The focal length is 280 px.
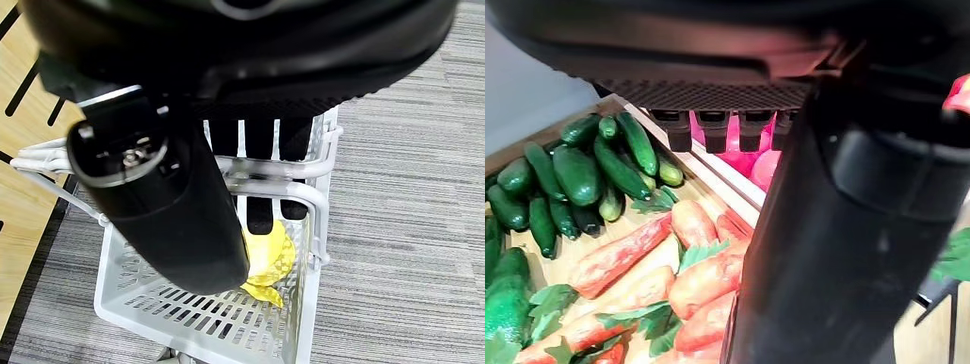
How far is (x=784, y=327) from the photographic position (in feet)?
0.244

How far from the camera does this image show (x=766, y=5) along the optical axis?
0.044 meters

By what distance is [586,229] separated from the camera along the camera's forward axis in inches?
15.84

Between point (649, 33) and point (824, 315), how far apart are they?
71 millimetres

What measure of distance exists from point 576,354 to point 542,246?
18.6cm

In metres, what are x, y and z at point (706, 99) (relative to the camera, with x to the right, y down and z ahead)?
(-0.006, -0.023, 0.081)

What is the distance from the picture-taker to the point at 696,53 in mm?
54

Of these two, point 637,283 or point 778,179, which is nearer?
point 778,179

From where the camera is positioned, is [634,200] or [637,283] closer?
[637,283]

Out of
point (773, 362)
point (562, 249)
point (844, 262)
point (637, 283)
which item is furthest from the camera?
point (562, 249)

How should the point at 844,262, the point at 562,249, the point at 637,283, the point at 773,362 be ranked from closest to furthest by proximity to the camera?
the point at 844,262
the point at 773,362
the point at 637,283
the point at 562,249

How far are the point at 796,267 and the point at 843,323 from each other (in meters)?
0.020

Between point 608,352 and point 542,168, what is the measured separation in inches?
12.91

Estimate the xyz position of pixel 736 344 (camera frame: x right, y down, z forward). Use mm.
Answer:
(3, 52, 92)

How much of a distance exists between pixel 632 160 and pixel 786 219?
16.71 inches

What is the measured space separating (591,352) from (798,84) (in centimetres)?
29.8

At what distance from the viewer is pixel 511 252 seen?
0.370 meters

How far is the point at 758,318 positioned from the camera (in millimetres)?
79

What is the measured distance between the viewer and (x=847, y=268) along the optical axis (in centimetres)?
6.1

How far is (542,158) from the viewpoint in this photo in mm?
475

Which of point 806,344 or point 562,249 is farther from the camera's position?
point 562,249

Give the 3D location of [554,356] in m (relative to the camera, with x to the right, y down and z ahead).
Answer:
(-0.149, 0.150, 0.247)

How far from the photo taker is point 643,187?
16.02 inches
